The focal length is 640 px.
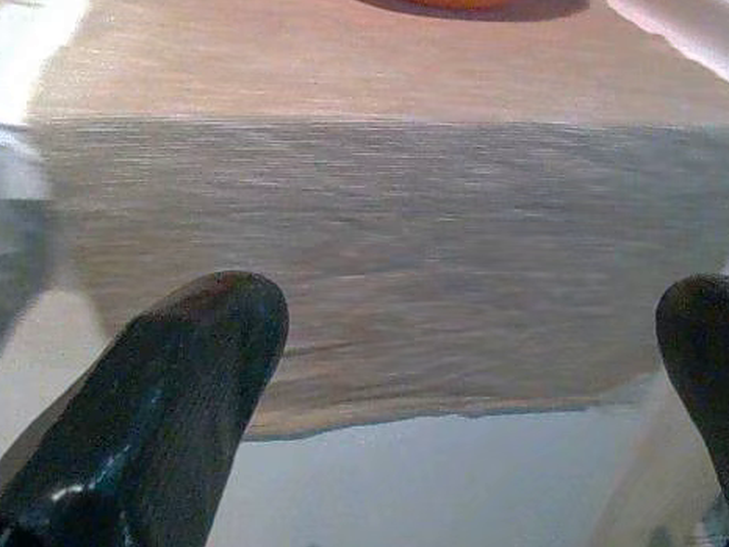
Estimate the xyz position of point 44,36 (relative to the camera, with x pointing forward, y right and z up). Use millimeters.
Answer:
(293, -143, 107)

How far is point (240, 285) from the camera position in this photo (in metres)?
0.095

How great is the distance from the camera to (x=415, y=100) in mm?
271

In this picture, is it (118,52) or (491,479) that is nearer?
(118,52)

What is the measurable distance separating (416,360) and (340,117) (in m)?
0.157

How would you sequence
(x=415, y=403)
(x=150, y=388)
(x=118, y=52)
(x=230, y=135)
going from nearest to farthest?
(x=150, y=388)
(x=230, y=135)
(x=118, y=52)
(x=415, y=403)

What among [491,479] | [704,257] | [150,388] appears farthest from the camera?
[491,479]

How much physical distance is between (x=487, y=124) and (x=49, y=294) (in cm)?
20.7

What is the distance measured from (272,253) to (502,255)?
0.110m

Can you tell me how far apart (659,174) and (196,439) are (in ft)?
0.901

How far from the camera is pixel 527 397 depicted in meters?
0.404

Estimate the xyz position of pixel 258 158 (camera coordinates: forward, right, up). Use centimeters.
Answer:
(25.2, -4.1, 4.5)

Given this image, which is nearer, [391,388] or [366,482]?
[391,388]

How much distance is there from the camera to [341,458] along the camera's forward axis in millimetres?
421

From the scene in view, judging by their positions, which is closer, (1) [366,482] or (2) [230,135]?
(2) [230,135]

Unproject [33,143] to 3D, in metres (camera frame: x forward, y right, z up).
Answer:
(0.236, -0.118, 0.047)

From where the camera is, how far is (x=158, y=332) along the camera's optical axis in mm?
76

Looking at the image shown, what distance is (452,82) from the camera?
0.956 ft

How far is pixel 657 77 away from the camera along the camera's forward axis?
1.051 ft

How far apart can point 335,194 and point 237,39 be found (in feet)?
0.344

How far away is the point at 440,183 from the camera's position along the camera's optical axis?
0.895 ft

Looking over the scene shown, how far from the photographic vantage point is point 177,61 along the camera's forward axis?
0.283 metres

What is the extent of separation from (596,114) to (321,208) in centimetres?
13.0
